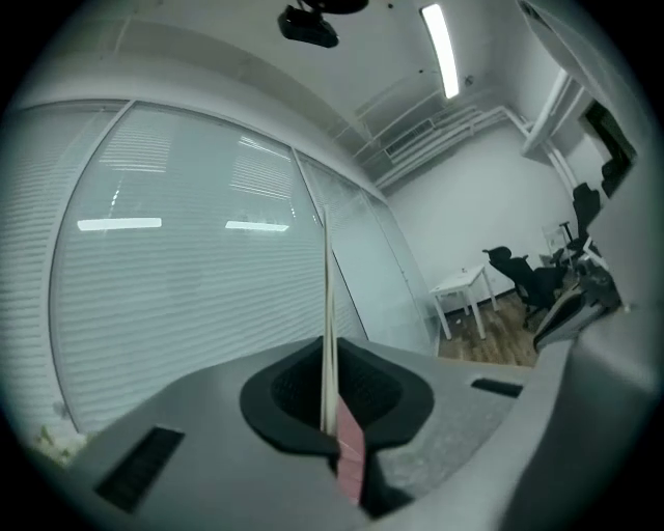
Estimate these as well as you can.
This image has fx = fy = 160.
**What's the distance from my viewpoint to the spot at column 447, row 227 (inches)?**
approximately 95.3 inches

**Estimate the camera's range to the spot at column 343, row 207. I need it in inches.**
approximately 45.4 inches

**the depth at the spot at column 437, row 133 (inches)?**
approximately 85.0 inches

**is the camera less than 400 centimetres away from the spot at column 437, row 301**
yes

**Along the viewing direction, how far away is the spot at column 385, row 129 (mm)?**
approximately 2338 millimetres

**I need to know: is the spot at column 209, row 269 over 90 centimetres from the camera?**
no

